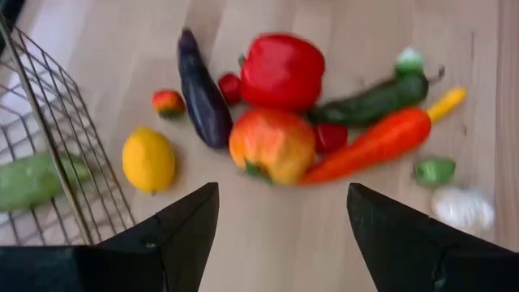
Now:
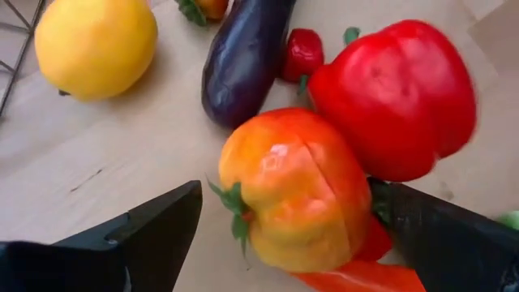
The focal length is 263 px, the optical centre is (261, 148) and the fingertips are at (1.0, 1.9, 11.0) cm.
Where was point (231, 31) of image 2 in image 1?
[192, 105]
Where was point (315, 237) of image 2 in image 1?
[286, 151]
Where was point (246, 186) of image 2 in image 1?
[249, 157]
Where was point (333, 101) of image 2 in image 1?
[256, 95]
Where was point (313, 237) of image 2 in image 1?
[286, 151]
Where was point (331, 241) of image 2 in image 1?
[295, 146]
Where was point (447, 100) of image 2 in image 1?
[297, 57]
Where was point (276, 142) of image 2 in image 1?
[244, 132]
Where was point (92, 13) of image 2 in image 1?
[140, 151]
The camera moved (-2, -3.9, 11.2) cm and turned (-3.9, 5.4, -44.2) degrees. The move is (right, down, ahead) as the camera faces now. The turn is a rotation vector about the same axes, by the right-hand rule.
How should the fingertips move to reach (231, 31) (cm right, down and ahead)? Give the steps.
In image 1: (192, 105)
Lens distortion: small
With the camera's turn undone = (192, 105) rotated by (3.9, -5.4, 44.2) degrees = (225, 40)
Shift in y = 40 − 31 = 9 px, too small to triangulate
Depth ≈ 14.2 cm
Right of the camera = (x − centre x) × depth ÷ focal length = (231 − 261) × 14.2 ÷ 263 = -1.6 cm
Down from the camera = (y − centre y) × depth ÷ focal length = (31 − 148) × 14.2 ÷ 263 = -6.3 cm
Offset = (right, down, depth) − fingertips = (-1.6, -6.3, 14.2) − (1.0, 1.9, 11.0) = (-2.6, -8.2, 3.2) cm
Is that point where the fingertips would close? no
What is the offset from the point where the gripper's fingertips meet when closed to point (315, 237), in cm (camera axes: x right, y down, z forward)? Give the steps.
In image 1: (286, 151)
Lens distortion: small
With the camera's turn undone = (286, 151) rotated by (3.9, -5.4, 44.2) degrees = (261, 142)
Shift in y = 142 − 237 = -95 px
Pixels from centre = 142 − 148 = -6 px
Depth = (focal length × move down − pixels from centre × move ahead) ÷ shift = (263 × (-3.9) − (-6) × 11.2) ÷ (-95) = (-1025.7 − (-67.2)) ÷ (-95) = -958.5 ÷ (-95) = 10.1 cm
Right of the camera = (x − centre x) × depth ÷ focal length = (315 − 261) × 10.1 ÷ 263 = 2.1 cm
Down from the camera = (y − centre y) × depth ÷ focal length = (237 − 148) × 10.1 ÷ 263 = 3.4 cm
Offset = (right, down, depth) − fingertips = (2.1, 3.4, 10.1) − (1.0, 1.9, 11.0) = (1.1, 1.5, -0.9) cm
Is that point where the fingertips would close? maybe
